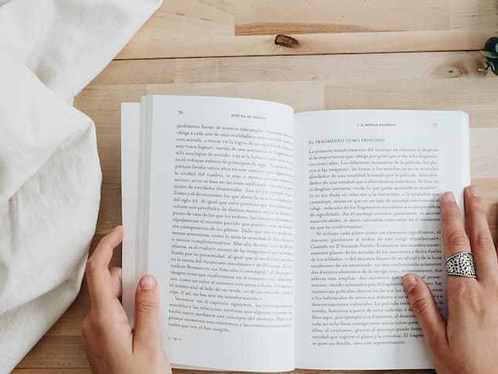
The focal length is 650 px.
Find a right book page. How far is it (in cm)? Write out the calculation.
Pixel: (370, 230)
Endpoints: (346, 368), (392, 112)
Size in pixels = √((392 - 346)² + (368 - 112)²) = 260 px
Physical size ≈ 19.8 cm
Depth = focal length · physical size / size in pixels = 650 · 19.8 / 260 = 49.5 cm
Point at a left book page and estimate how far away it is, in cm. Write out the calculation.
Pixel: (212, 227)
Endpoints: (192, 97), (236, 369)
Size in pixels = √((236 - 192)² + (369 - 97)²) = 276 px
Physical size ≈ 20.7 cm
Depth = focal length · physical size / size in pixels = 650 · 20.7 / 276 = 48.8 cm
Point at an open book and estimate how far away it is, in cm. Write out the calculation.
Pixel: (285, 229)
Endpoints: (124, 217), (438, 237)
Size in pixels = √((438 - 124)² + (237 - 217)²) = 315 px
Physical size ≈ 23.8 cm
Depth = focal length · physical size / size in pixels = 650 · 23.8 / 315 = 49.1 cm
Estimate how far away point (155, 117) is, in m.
0.49
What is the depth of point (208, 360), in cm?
48.5
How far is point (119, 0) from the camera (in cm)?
48.8
